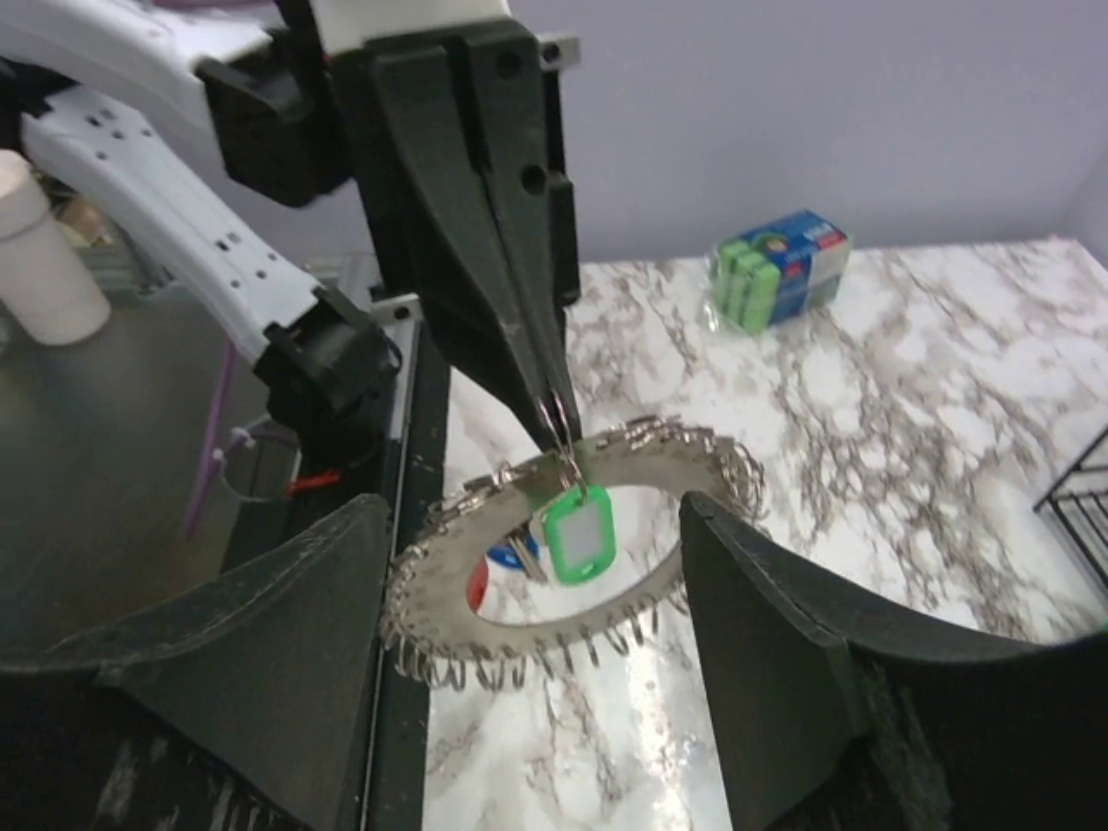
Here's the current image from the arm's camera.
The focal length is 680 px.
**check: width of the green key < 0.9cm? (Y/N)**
N.

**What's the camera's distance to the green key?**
Around 20.2cm.

